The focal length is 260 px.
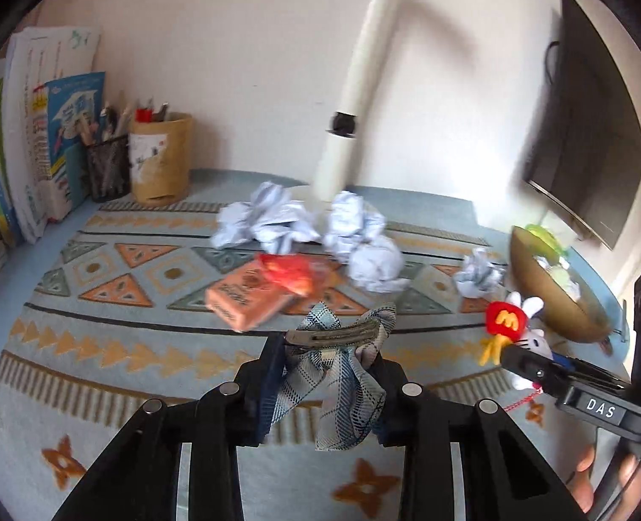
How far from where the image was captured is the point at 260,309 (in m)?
0.192

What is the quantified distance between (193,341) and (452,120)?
50.8 centimetres

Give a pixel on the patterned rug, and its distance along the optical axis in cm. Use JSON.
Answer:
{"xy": [110, 329], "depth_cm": 15.2}

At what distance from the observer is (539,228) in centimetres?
53.1

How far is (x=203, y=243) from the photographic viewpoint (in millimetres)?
263

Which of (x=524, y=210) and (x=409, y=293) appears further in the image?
(x=524, y=210)

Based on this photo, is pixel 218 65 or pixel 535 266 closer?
pixel 535 266

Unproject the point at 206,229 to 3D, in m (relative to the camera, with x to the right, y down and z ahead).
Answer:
(-0.133, -0.037, 0.283)

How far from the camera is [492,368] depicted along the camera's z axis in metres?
0.203

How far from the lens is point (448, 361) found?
20.3 centimetres

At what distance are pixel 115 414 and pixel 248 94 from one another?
41.1 cm

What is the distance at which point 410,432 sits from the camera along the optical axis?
0.197 ft

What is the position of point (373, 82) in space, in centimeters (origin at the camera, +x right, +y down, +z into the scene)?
(8.4, -28.2, 33.5)

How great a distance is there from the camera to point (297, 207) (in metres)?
0.251

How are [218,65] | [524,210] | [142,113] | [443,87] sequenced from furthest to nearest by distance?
[524,210] > [443,87] > [218,65] > [142,113]

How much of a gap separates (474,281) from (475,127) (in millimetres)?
331

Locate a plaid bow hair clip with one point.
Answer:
(343, 359)

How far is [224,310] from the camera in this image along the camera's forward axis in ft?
0.605

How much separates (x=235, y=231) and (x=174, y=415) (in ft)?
0.619

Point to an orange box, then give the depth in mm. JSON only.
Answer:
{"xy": [246, 297], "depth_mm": 191}
